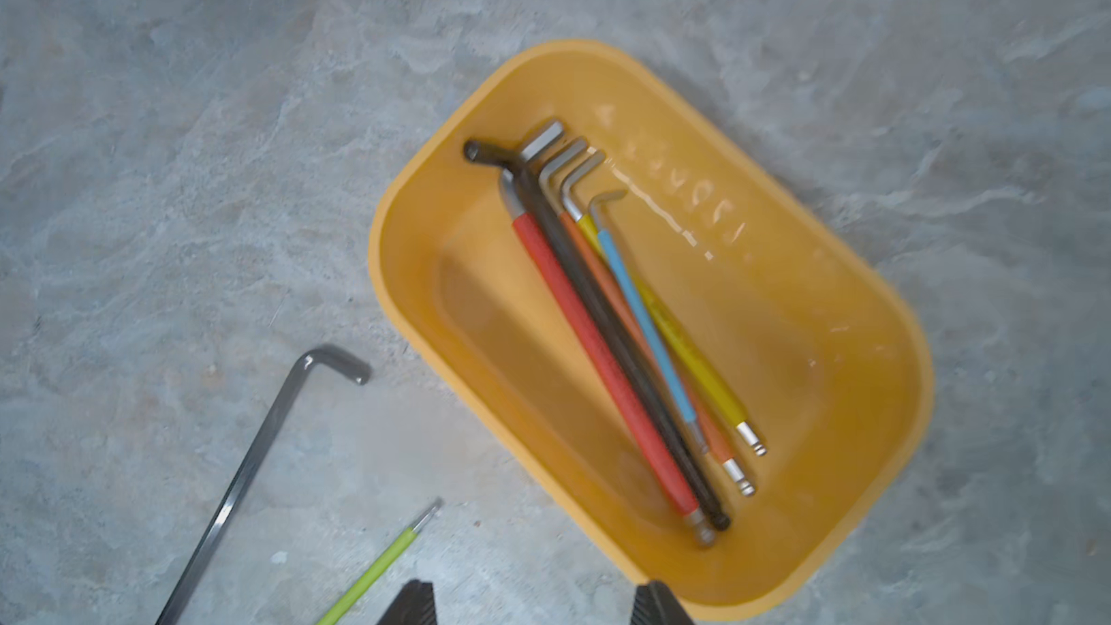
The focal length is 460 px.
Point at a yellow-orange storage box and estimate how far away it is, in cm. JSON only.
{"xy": [393, 276], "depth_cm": 23.0}
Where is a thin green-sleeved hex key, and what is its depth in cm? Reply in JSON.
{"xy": [335, 613], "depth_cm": 26.1}
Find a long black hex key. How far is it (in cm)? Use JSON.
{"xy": [229, 508], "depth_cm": 27.5}
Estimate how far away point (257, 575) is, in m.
0.272
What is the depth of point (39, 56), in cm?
32.6
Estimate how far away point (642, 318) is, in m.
0.256
